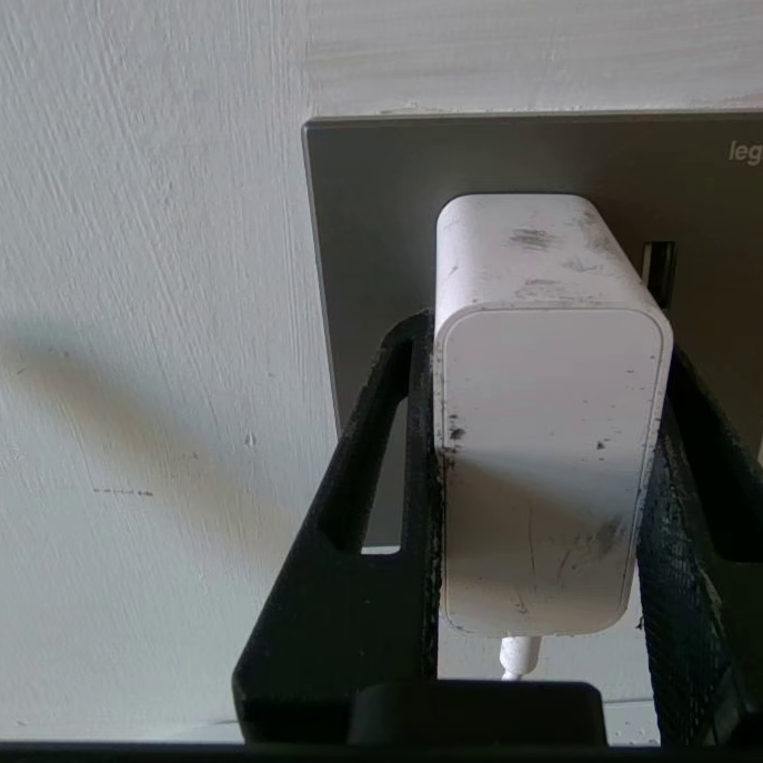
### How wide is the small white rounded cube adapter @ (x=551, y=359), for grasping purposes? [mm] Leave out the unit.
30

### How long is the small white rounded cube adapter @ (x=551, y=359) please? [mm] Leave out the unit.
72

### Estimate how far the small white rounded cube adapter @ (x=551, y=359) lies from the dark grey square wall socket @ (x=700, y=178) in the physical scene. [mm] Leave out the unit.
51

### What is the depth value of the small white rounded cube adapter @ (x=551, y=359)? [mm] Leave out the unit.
92

